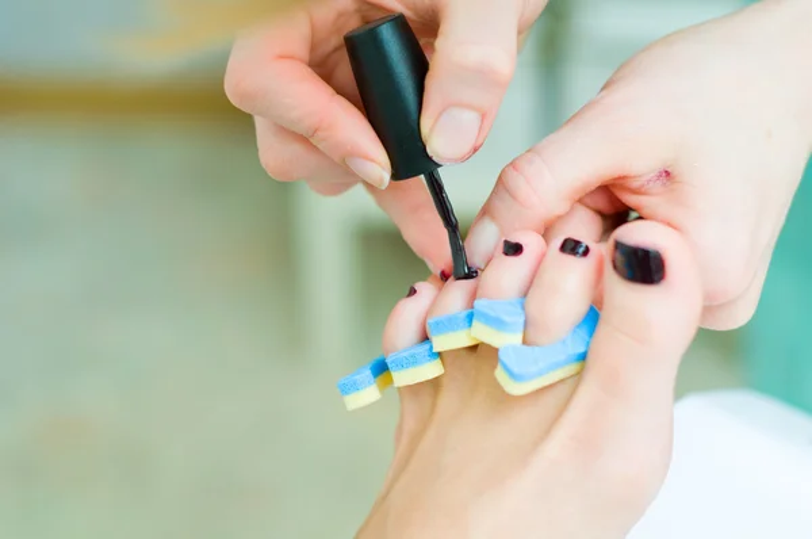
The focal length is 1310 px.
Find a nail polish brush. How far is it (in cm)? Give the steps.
Position in the image: (401, 111)
Opposite edges: (371, 22), (460, 276)
Size in the image = √((460 − 371)² + (276 − 22)²) = 269 px
Physical size ≈ 6.2 cm
Depth = focal length × physical size / size in the image = 1310 × 6.2 / 269 = 30.2 cm
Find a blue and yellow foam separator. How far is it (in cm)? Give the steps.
Position in the image: (471, 333)
Opposite edges: (339, 382), (593, 333)
Size in the image = √((593 − 339)² + (382 − 333)²) = 259 px
Physical size ≈ 6.3 cm
Depth = focal length × physical size / size in the image = 1310 × 6.3 / 259 = 31.9 cm
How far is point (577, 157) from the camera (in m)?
0.318
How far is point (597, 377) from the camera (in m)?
0.313
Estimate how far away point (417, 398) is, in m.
0.369
